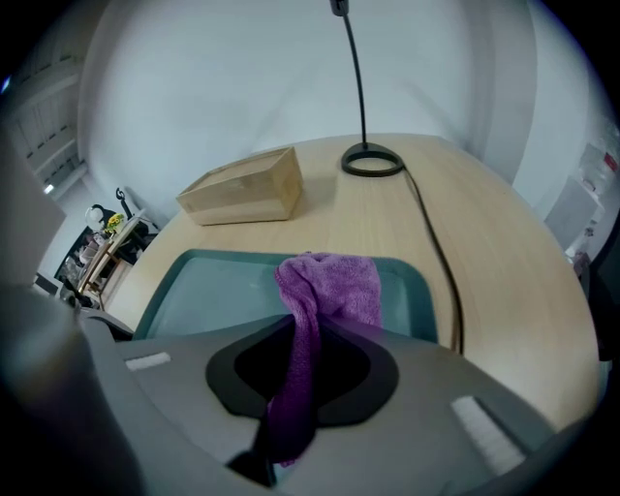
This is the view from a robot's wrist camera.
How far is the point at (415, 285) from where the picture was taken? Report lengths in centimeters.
11.0 cm
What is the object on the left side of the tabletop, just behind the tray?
A brown cardboard box
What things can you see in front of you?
I can see a purple cloth, a teal tray, a brown cardboard box and a black stand with a cable on a wooden table.
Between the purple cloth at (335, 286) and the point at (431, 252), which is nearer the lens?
The purple cloth at (335, 286)
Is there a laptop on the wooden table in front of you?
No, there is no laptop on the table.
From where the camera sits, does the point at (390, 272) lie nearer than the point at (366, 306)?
Nope
